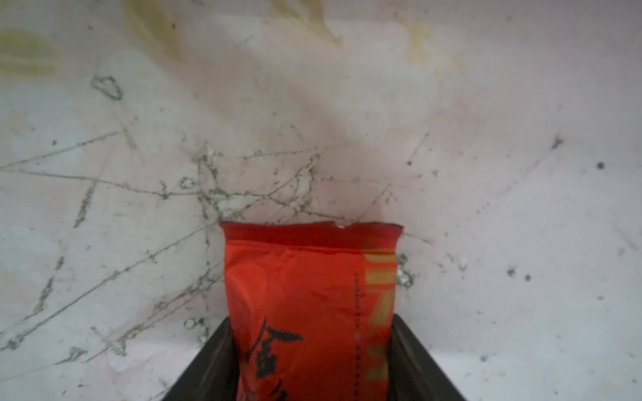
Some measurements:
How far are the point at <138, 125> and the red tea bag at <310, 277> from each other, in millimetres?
70

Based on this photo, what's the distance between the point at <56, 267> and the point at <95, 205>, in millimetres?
29

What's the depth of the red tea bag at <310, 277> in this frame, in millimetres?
80

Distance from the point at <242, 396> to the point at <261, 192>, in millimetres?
58

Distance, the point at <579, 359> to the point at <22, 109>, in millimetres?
211

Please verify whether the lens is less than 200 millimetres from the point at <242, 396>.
yes

